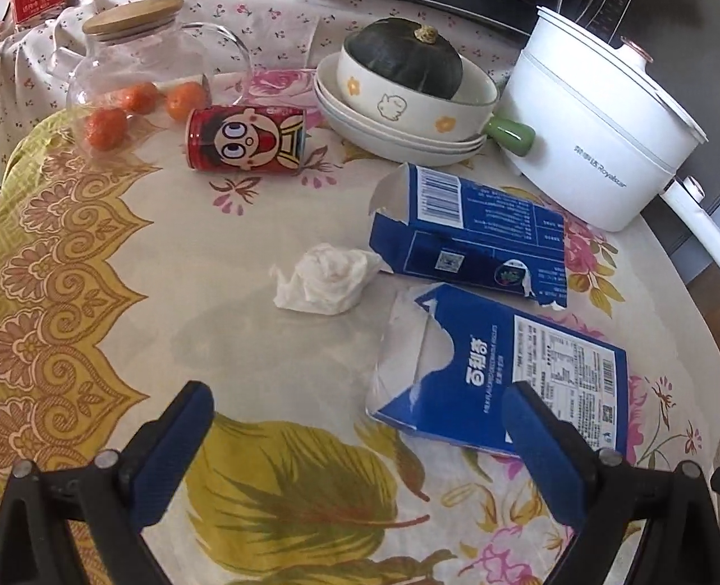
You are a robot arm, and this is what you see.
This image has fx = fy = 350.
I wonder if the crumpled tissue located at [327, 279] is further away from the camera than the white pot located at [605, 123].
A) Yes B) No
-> B
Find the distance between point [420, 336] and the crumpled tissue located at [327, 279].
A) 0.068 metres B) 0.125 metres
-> A
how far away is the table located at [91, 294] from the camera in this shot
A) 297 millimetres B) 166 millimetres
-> B
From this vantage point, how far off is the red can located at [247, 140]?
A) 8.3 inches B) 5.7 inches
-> A
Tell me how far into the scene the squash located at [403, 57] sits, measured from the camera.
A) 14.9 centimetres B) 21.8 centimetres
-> B
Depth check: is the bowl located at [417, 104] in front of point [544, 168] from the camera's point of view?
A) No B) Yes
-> B
